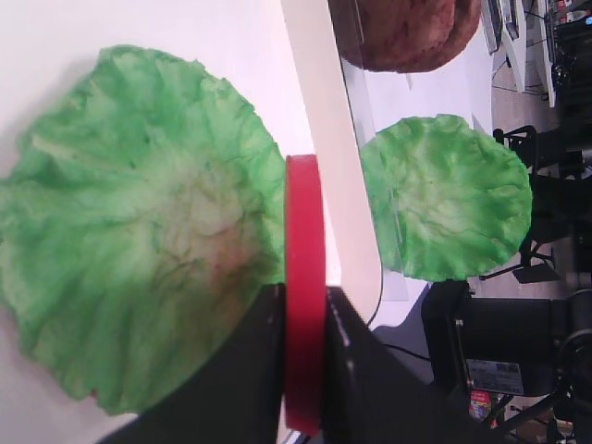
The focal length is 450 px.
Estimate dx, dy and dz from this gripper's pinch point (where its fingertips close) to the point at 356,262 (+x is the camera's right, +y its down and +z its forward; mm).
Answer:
(36, 9, 159)

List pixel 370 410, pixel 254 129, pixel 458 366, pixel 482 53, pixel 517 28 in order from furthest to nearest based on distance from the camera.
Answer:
1. pixel 517 28
2. pixel 482 53
3. pixel 458 366
4. pixel 254 129
5. pixel 370 410

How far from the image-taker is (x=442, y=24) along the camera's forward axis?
235mm

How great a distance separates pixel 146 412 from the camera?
2.57 inches

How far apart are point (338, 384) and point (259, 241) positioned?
105mm

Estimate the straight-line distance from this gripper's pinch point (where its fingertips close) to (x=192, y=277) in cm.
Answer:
4.8

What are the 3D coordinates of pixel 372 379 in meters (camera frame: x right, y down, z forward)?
(0.012, 0.029, 0.075)

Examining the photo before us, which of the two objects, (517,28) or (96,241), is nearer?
(96,241)

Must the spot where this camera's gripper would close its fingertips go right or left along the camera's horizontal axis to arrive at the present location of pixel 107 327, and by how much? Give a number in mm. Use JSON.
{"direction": "left", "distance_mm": 54}

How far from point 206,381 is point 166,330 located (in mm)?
74

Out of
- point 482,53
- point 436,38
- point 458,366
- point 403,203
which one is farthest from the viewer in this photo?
point 482,53

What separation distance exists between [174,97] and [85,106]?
3.4cm

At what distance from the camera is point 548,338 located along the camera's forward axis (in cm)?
41.6

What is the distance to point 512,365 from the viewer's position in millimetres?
429

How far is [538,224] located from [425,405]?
3.46 m

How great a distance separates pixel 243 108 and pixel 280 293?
0.09 metres

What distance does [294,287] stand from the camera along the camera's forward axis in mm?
103

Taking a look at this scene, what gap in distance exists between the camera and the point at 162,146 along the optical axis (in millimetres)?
147

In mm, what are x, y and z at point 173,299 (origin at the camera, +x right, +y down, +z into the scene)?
(-40, 31, 146)

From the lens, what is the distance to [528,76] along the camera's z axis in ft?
7.29

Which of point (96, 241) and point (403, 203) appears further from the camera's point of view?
point (403, 203)

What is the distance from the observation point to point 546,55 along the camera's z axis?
6.912 feet

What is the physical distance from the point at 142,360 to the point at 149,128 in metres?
0.07

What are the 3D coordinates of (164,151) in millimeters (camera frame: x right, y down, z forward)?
(-43, -16, 148)

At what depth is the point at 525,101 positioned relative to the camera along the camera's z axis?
3.81 meters

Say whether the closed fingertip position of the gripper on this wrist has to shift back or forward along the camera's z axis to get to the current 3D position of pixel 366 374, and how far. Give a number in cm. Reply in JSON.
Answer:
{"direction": "back", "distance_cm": 4.5}

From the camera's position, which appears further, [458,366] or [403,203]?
[458,366]
